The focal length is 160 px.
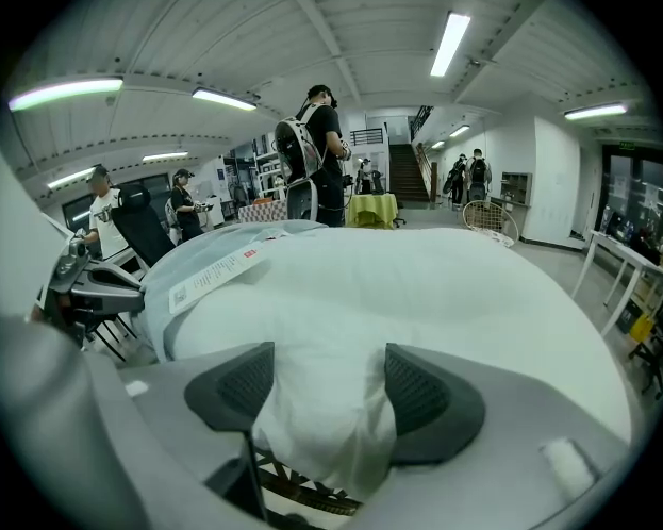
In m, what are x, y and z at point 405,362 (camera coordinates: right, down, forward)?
(0.039, 0.050, 0.072)

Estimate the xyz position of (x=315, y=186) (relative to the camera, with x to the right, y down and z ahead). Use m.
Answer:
(-0.105, -0.525, 1.014)

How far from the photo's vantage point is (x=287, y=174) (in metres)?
1.12

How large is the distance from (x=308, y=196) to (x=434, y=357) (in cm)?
115.5

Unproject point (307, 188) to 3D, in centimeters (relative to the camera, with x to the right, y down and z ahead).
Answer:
(-16.8, -53.0, 105.1)

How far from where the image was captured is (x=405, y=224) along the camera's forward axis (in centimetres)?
328.2

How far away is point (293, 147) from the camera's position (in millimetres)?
967

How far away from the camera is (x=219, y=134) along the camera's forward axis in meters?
3.04

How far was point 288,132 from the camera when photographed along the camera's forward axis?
2.922 ft

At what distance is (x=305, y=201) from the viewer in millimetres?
1110

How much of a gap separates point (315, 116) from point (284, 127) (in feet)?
0.72

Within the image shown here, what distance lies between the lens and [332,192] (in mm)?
1080

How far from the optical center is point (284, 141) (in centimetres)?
95.9

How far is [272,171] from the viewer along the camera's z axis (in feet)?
10.99
